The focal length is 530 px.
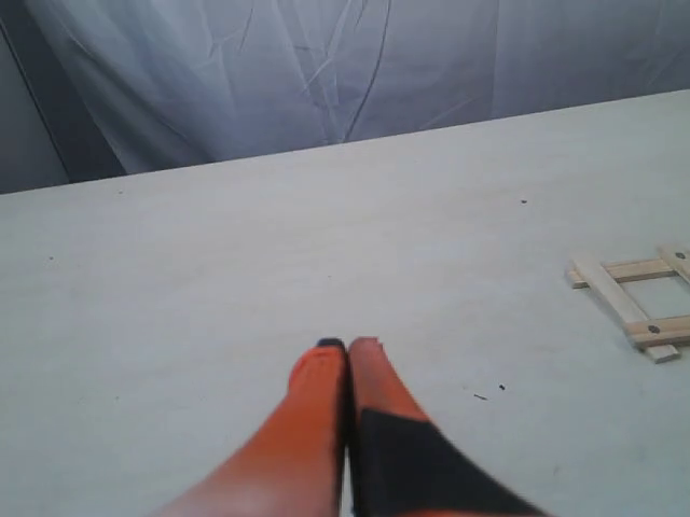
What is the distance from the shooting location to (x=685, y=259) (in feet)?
1.469

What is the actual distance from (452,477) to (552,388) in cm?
33.1

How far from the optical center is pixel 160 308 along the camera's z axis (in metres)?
0.460

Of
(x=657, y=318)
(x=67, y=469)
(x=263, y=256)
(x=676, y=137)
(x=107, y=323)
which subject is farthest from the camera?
(x=676, y=137)

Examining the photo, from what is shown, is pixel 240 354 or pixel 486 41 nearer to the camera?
pixel 240 354

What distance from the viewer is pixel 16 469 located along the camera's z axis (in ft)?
1.134

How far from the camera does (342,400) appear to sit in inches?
3.67

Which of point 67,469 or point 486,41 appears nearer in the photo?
point 67,469

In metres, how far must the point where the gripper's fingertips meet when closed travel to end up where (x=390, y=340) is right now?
0.296

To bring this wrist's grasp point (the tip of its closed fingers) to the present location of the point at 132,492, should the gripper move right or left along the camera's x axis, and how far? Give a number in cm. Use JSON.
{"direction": "left", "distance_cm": 13.0}

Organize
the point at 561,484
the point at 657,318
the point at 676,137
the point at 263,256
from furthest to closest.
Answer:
1. the point at 676,137
2. the point at 263,256
3. the point at 657,318
4. the point at 561,484

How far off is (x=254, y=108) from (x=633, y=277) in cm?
55.3

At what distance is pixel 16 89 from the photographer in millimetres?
872

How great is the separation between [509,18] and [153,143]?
581 mm

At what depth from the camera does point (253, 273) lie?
489 millimetres

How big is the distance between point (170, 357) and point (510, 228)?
0.326 m

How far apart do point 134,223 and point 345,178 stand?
0.238 m

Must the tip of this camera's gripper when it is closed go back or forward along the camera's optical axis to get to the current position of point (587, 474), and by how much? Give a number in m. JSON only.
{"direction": "forward", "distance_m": 0.193}

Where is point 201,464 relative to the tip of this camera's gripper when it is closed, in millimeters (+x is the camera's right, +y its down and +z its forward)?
(-92, 114, 219)

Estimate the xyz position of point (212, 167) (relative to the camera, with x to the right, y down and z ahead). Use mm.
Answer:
(-163, -84, 663)

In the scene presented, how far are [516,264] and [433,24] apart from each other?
42.3cm

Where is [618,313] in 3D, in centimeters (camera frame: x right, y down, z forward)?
(21.0, 6.1, 40.8)

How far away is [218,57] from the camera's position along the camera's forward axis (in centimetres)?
74.1

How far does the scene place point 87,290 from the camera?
487 mm

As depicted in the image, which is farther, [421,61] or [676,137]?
[421,61]

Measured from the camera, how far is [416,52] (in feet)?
2.510

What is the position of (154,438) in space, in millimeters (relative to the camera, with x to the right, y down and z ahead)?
(-125, 136, 356)
